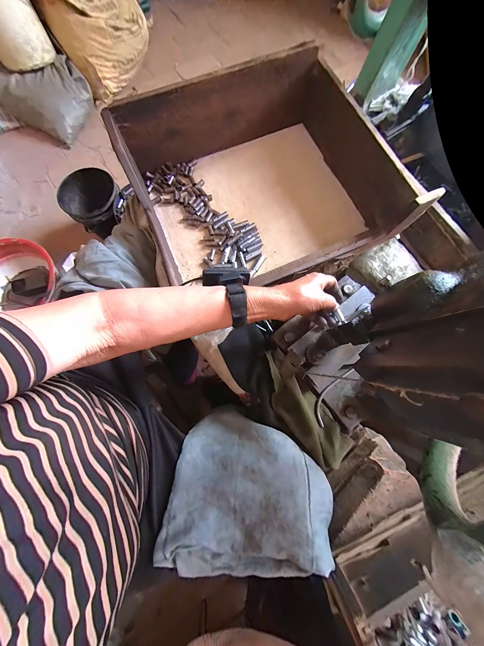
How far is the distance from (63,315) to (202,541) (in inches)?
14.23

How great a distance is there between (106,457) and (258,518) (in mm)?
238

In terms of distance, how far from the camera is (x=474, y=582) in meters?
0.148

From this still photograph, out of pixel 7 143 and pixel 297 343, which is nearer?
pixel 297 343

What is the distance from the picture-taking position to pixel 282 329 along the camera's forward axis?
40.1 cm

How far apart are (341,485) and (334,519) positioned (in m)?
0.062

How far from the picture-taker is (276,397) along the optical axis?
372mm

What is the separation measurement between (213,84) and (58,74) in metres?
1.276

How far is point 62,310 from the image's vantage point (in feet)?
0.665

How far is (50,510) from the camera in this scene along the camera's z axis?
174 mm

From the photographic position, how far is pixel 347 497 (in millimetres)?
397

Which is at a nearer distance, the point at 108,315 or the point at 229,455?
the point at 108,315

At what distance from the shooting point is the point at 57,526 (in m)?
0.173

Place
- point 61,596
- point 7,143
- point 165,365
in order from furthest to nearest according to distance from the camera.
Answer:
point 7,143 → point 165,365 → point 61,596

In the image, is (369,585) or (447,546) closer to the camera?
(447,546)

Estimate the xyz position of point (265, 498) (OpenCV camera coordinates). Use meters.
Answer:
(0.036, 0.267, 0.312)

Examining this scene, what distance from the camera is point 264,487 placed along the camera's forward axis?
31.8 centimetres

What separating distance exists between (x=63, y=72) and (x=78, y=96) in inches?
3.91

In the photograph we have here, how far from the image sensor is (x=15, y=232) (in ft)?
2.999

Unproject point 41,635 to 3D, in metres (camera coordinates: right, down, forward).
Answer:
(-0.140, 0.218, 0.143)

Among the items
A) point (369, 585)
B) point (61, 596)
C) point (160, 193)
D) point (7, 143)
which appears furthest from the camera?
point (7, 143)

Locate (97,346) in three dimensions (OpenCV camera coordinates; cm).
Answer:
(-15.1, 2.5, 21.5)

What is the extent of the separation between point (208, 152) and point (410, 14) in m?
0.477
